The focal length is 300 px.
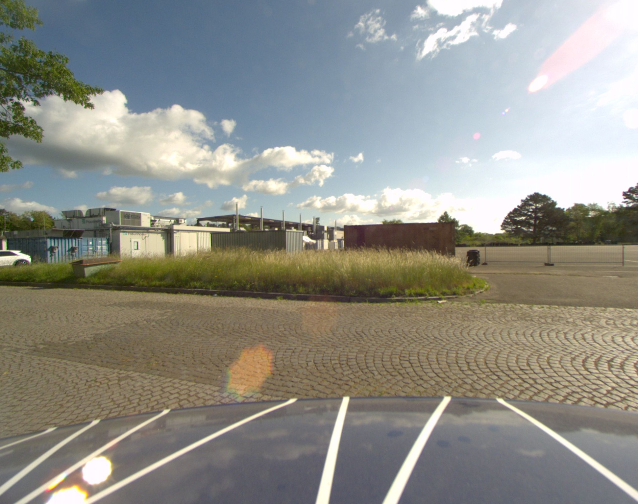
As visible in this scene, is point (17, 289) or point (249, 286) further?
point (17, 289)

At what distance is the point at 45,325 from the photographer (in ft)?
24.0

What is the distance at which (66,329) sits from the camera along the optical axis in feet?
22.5

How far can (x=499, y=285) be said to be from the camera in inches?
424

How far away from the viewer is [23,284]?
1631 centimetres

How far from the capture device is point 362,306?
341 inches

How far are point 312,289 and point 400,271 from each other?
3.02 metres

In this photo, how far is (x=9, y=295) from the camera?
1323 centimetres

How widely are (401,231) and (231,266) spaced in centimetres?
877

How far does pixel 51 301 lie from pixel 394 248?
14033 millimetres

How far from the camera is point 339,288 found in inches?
366

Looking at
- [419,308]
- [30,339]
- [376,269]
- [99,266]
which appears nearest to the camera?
[30,339]

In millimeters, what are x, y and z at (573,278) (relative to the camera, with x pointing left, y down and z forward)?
(-11068, 1146, 11976)

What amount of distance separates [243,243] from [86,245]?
19.7m

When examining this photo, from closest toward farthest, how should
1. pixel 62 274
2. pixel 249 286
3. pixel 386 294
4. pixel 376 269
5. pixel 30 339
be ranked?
pixel 30 339 < pixel 386 294 < pixel 376 269 < pixel 249 286 < pixel 62 274

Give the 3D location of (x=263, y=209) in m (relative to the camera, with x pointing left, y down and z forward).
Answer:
(10.61, -8.48, 60.23)

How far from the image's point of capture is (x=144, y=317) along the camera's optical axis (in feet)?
25.8

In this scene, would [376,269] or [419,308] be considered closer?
[419,308]

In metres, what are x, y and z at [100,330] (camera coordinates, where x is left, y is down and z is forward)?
(4.46, 1.61, 6.68)

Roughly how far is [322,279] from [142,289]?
7561mm

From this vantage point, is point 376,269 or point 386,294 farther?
point 376,269

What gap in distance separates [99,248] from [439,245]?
106ft

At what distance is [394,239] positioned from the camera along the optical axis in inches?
632
